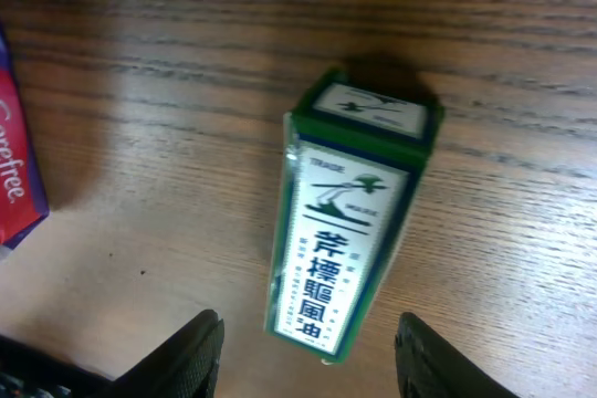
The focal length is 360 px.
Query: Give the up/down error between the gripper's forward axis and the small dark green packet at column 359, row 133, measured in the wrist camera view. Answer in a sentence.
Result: Jog 5.2 centimetres up.
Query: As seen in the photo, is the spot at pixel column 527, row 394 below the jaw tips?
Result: Yes.
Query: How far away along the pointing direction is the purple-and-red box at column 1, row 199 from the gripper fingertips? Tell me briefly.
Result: 7.1 centimetres ahead.
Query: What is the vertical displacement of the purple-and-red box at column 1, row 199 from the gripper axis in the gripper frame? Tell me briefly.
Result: Approximately 0.5 centimetres up.
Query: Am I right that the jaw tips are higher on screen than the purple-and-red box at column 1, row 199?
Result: No.
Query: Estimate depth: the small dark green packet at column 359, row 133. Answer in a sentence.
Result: The camera is 7.4 centimetres from the small dark green packet at column 359, row 133.
